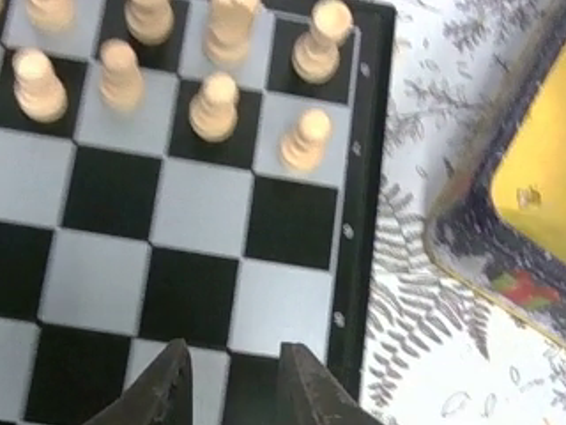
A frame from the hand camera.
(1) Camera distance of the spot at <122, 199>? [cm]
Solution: Looks like 26.1 cm.
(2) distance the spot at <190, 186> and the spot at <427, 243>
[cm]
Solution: Around 9.2 cm, point to point.
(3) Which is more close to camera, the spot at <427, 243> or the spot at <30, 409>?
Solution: the spot at <30, 409>
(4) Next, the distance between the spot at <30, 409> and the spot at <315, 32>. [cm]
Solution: roughly 15.5 cm
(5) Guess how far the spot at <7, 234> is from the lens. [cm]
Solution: Estimated at 25.1 cm.
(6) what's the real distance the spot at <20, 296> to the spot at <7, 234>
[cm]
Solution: It's about 2.2 cm.
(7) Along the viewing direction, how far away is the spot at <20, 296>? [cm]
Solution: Depth: 24.6 cm.
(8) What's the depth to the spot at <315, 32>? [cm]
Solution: I'd estimate 26.3 cm.
